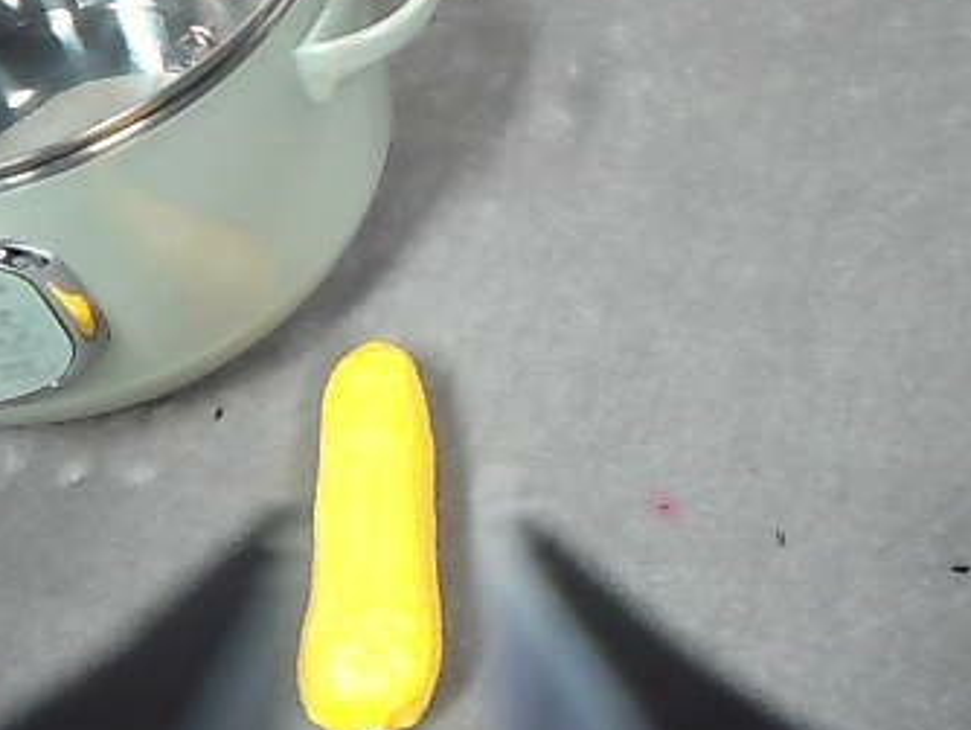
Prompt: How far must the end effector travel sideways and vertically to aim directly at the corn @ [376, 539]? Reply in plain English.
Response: Roughly 1.0 cm to the left and 14.1 cm down.

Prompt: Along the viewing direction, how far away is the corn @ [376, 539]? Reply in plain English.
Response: I'd say 39.0 cm.

